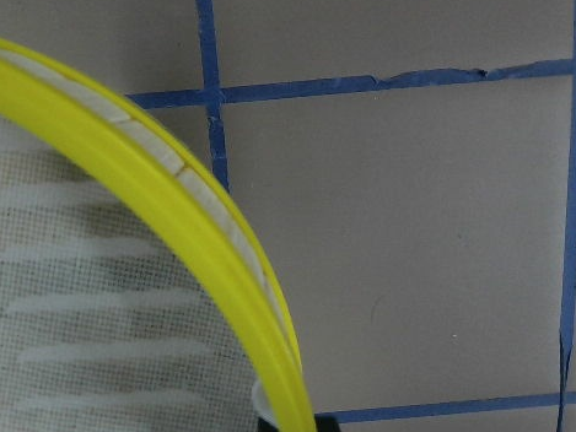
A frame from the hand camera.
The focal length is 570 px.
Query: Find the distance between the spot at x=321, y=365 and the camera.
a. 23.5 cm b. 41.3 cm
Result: b
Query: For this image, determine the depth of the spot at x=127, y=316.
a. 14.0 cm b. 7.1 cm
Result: a
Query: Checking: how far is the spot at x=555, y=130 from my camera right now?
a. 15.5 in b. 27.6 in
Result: a
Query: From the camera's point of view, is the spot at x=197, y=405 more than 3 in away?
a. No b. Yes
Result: b
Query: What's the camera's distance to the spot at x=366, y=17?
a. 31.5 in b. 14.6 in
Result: b
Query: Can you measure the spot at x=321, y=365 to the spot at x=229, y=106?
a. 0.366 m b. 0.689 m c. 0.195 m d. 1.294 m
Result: c
